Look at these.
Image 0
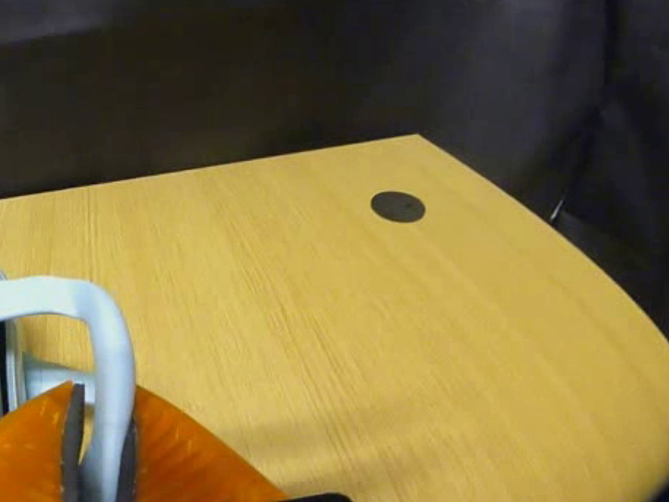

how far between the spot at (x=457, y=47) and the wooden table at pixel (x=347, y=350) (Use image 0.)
Around 46.2 cm, point to point.
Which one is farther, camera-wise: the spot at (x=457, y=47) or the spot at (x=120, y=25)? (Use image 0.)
The spot at (x=457, y=47) is deeper.
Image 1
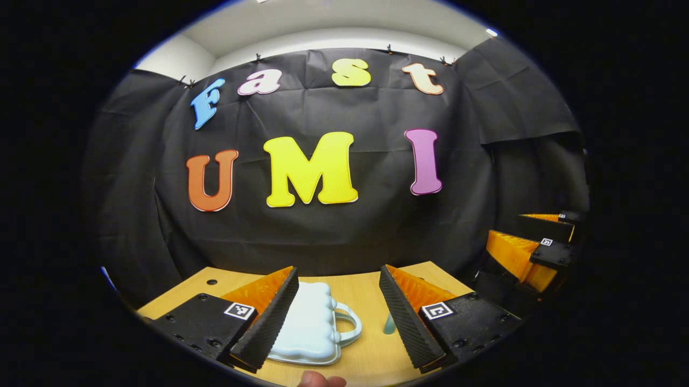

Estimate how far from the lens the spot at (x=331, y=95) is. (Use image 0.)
About 50.2 cm.
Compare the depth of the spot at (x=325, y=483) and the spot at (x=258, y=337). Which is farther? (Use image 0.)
The spot at (x=258, y=337), I'd say.
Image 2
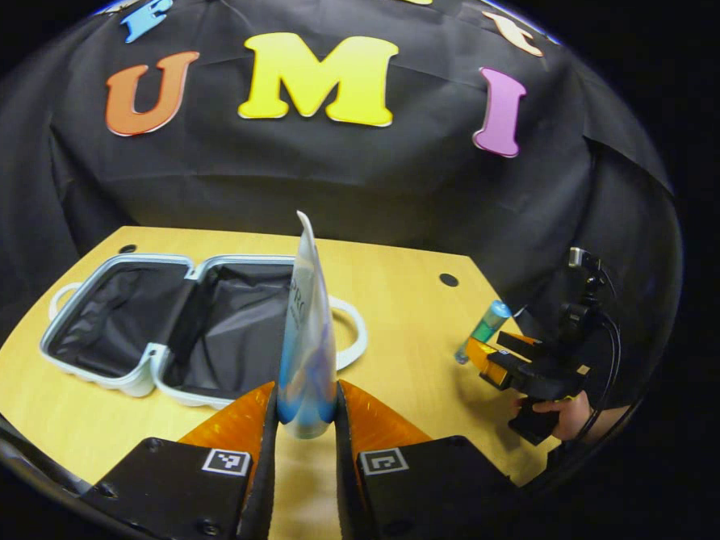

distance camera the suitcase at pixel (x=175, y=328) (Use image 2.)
Looks like 27.0 cm.
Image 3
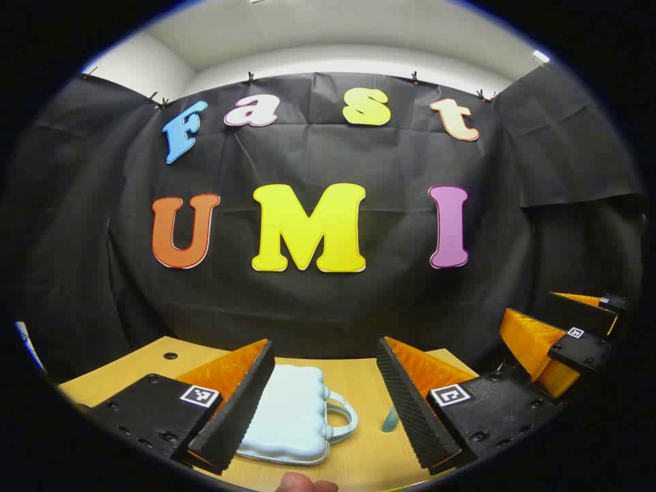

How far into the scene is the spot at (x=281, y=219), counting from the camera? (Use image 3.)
60.7 cm.
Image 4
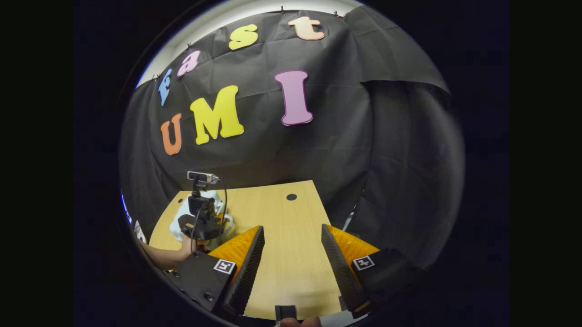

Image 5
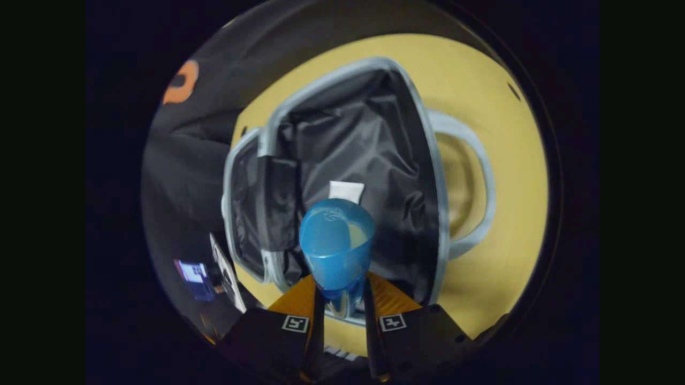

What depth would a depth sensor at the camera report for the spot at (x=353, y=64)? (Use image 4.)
60.3 cm or so.
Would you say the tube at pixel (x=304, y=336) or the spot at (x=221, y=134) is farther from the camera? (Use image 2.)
The spot at (x=221, y=134) is deeper.
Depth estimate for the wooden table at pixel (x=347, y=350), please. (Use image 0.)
30.4 cm, roughly.
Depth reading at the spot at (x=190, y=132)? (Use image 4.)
Somewhere near 72.6 cm.
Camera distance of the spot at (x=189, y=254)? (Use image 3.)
Estimated at 59.9 cm.
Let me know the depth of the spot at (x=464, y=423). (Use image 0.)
Around 26.9 cm.
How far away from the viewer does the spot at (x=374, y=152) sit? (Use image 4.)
I'd say 83.9 cm.
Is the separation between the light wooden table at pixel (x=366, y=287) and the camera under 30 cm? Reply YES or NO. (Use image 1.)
NO.
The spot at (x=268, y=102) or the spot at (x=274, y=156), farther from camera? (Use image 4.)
The spot at (x=274, y=156) sits farther back.
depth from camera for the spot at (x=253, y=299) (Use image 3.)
It's about 59.9 cm away.
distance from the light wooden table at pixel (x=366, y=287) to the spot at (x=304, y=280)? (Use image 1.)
It's about 23.9 cm.
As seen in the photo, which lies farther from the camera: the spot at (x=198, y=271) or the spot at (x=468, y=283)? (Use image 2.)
My answer is the spot at (x=468, y=283).
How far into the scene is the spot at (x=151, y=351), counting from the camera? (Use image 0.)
Maybe 27.3 cm.
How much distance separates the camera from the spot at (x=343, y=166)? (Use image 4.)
Depth: 87.6 cm.
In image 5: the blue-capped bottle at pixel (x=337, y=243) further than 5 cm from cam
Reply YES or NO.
YES.
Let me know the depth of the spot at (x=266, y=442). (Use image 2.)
7.1 cm from the camera.
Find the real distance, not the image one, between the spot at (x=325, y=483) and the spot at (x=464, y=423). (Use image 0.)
About 9.6 cm, straight-line.
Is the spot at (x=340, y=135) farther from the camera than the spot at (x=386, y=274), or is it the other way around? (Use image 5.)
The spot at (x=340, y=135) sits farther back.
